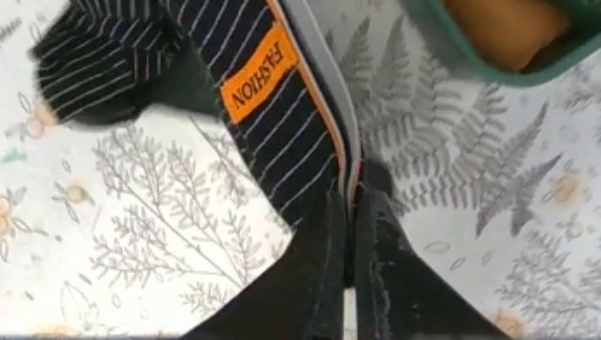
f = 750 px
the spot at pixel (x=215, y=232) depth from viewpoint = 0.386 meters
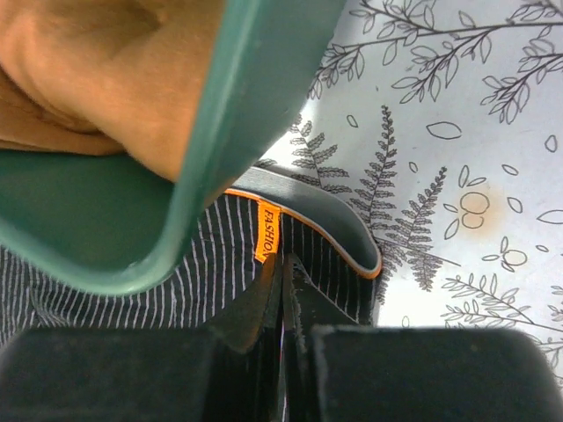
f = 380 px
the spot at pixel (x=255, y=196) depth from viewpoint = 0.150 meters
